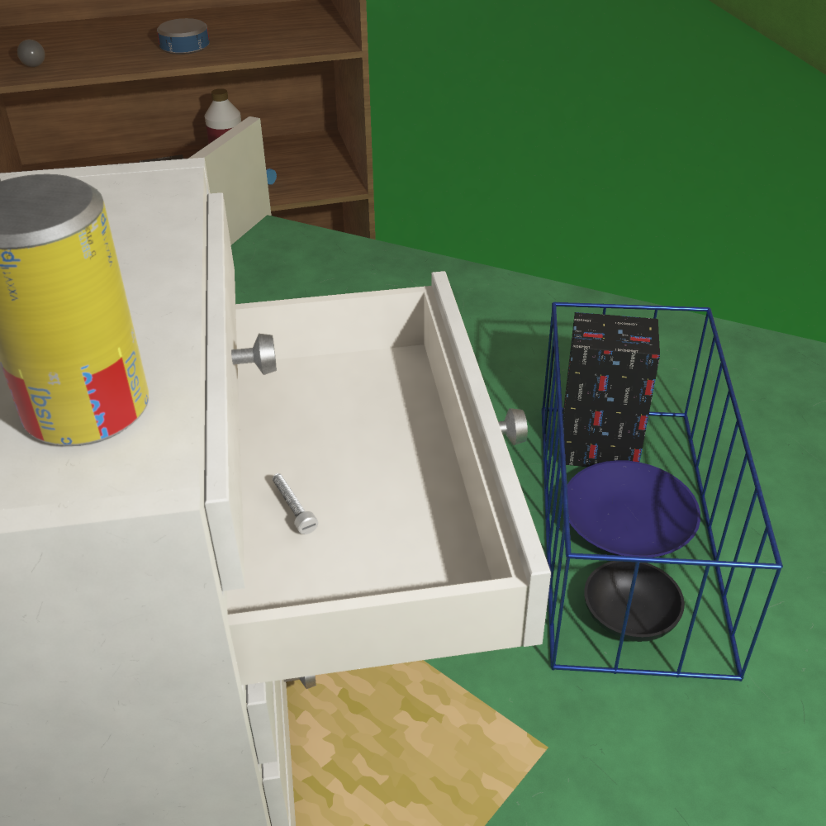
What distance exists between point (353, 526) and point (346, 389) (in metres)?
0.157

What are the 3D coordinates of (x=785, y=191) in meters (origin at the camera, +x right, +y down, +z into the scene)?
(1.139, -0.678, 2.964)

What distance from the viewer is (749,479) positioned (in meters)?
1.132

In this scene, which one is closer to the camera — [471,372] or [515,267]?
[471,372]

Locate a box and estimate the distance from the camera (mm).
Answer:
[609, 387], 1071 mm

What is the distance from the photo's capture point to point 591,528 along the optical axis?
3.503 feet

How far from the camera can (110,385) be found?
0.479 meters

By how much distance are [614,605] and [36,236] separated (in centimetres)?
72.9

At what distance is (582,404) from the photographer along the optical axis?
1092 mm

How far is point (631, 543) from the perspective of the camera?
41.39 inches

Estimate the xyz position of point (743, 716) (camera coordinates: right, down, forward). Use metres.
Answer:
(0.304, 0.279, 0.892)

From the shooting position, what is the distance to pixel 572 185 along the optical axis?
300.7 centimetres

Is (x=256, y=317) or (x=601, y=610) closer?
(x=256, y=317)

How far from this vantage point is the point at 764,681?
92.1 cm

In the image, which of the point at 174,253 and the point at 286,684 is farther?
the point at 286,684

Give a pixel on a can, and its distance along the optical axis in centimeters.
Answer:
(65, 314), 44.4 centimeters

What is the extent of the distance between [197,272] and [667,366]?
0.831 meters

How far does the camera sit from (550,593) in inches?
39.29

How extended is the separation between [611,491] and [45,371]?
77.2 cm
